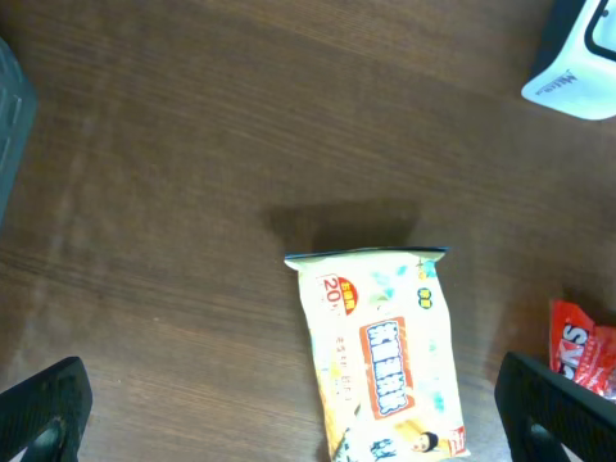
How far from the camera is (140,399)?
363mm

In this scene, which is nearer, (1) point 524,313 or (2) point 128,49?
(2) point 128,49

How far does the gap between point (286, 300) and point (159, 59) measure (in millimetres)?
240

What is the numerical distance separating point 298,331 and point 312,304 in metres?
0.048

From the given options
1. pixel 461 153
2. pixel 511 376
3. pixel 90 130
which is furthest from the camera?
pixel 461 153

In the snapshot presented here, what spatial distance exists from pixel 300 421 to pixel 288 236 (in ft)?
0.559

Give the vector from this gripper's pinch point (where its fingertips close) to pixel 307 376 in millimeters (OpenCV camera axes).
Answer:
(3, 99, 286)

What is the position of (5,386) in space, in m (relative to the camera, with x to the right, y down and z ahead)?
(-0.262, 0.135, 0.349)

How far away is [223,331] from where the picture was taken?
1.216 ft

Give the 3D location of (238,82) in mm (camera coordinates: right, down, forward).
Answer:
(-62, -131, 366)

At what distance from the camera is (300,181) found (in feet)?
1.231

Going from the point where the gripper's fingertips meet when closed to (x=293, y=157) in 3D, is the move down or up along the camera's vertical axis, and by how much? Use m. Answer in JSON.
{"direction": "up", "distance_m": 0.100}

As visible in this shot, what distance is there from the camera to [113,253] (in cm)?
35.7

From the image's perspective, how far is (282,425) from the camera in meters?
0.380

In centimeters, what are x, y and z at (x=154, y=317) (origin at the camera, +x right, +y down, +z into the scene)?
(-13.6, 7.6, 36.3)

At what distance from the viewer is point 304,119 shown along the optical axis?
37.4cm

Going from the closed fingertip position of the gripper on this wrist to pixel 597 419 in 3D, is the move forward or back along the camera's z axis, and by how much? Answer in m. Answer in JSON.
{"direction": "back", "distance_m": 0.026}

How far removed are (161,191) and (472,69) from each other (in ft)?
1.006

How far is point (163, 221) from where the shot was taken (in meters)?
0.362

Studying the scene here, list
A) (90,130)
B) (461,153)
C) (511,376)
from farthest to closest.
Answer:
(461,153)
(90,130)
(511,376)

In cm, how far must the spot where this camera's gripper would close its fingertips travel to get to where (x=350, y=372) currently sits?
26.8

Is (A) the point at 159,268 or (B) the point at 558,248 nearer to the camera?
(A) the point at 159,268

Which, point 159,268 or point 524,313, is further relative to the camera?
point 524,313

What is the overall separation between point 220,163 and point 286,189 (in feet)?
0.207

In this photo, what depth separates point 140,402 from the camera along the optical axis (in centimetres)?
36.3

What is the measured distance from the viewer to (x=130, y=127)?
35.6 cm

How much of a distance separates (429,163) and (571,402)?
33.3 cm
